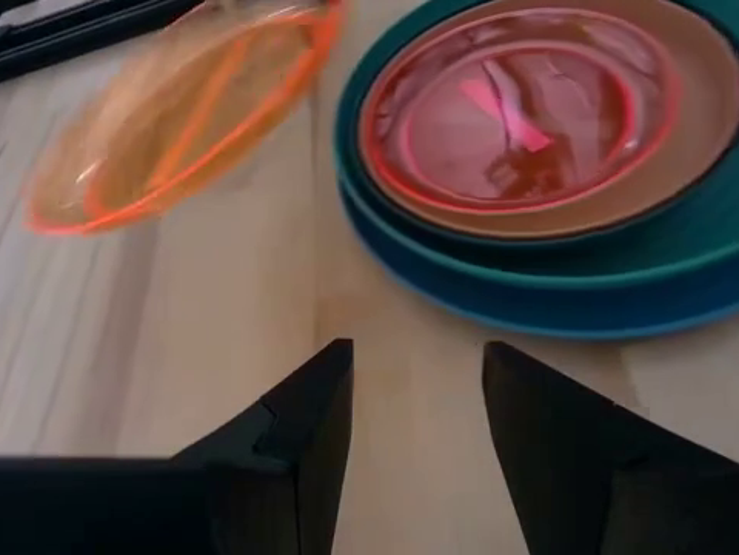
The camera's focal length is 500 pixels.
Question: What is the depth value of the point at x=568, y=204?
Answer: The point at x=568, y=204 sits about 21.5 cm away.

Question: Verify: the point at x=373, y=33 has smaller depth from the camera than the point at x=265, y=386.
Answer: No.

Question: What is the distance between the camera and the point at x=555, y=211?
Answer: Maybe 21.5 cm.

Question: Which is nearest the camera out of the point at x=482, y=156 and the point at x=213, y=452?
Answer: The point at x=213, y=452 sits closer.

Question: What's the distance from my viewpoint to the point at x=511, y=88?
Answer: About 27.7 cm.

Question: What distance separates the point at x=265, y=386 from the point at x=511, y=88?
Answer: It's about 20.9 cm.

